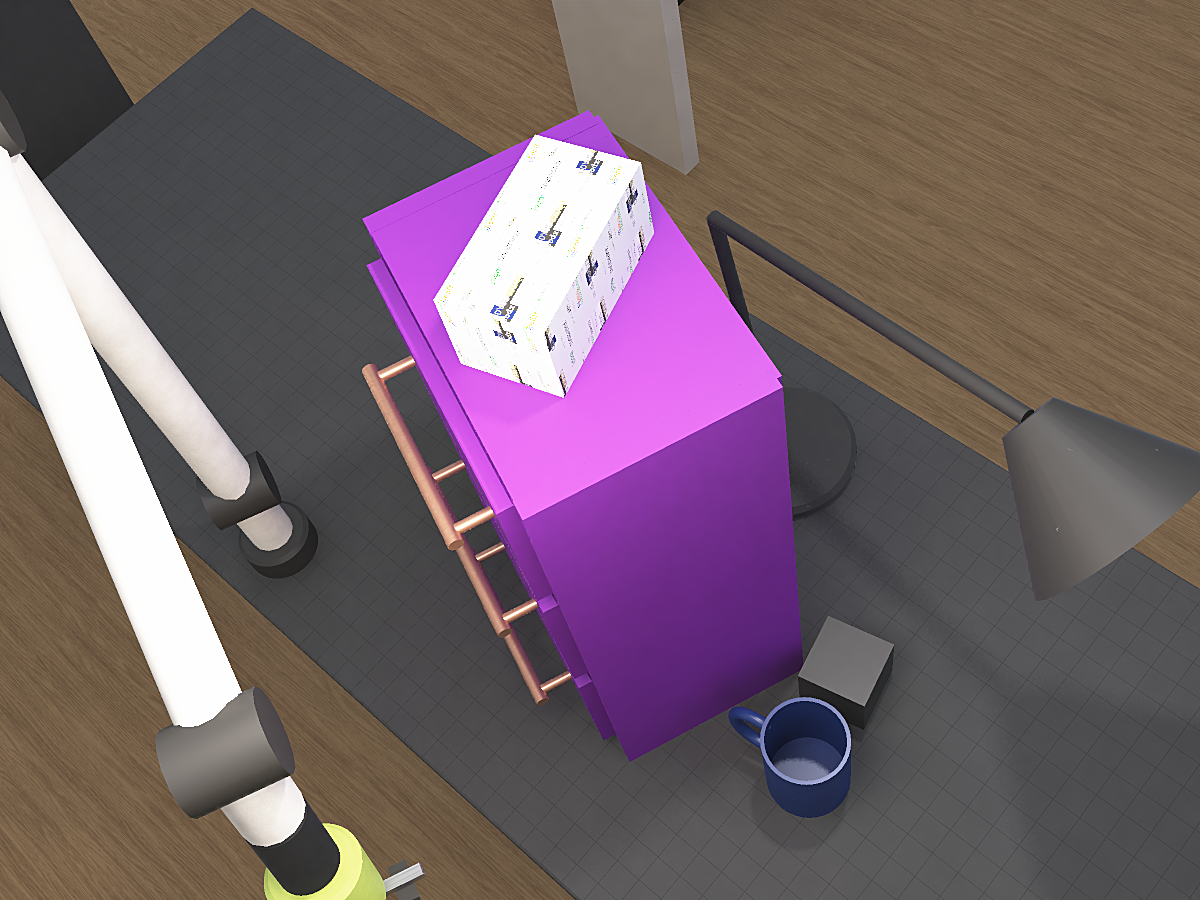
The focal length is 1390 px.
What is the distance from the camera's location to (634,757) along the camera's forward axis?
1.174m

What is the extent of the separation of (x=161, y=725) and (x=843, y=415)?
1.409 m

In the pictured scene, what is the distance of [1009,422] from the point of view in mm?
2274

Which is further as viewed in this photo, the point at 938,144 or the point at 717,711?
the point at 938,144

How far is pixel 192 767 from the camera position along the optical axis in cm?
73.4

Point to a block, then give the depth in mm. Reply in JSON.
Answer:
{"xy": [847, 670], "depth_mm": 1127}

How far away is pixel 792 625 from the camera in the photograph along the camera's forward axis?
1.104m

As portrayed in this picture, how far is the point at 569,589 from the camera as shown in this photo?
880mm

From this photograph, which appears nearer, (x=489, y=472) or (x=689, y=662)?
(x=489, y=472)

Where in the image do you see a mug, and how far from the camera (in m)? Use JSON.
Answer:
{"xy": [801, 753], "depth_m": 1.154}

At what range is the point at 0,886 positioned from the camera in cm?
214.3

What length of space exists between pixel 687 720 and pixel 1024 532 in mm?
402

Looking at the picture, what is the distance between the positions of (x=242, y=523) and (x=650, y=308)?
55.4cm

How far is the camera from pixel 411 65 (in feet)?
9.516

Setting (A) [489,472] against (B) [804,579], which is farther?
(B) [804,579]

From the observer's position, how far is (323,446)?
54.53 inches

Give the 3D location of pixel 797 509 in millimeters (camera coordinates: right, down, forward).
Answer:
(178, 54, 1253)

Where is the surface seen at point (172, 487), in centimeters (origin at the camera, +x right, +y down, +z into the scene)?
(-42.7, 3.8, 138.8)

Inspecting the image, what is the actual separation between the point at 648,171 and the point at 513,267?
1.919 metres
